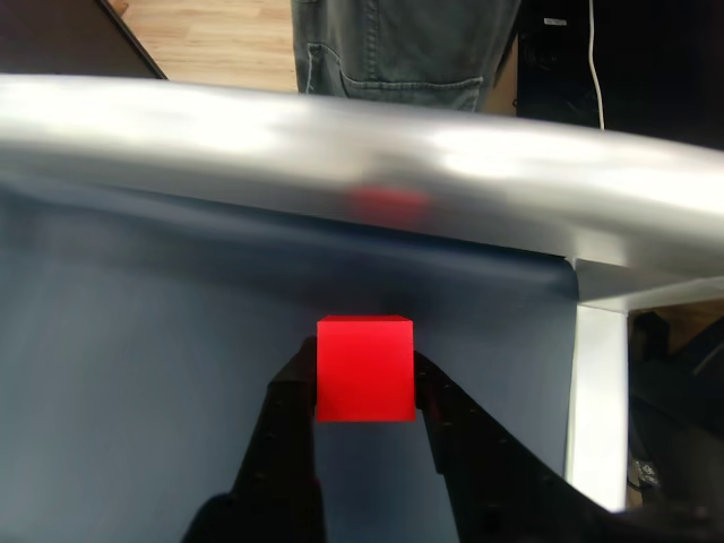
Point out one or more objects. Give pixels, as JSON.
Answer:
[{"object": "red cube", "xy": [364, 367]}, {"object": "dark blue mat", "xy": [148, 375]}, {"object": "shiny metal rail", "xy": [341, 153]}]

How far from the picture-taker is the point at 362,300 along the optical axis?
20.0 cm
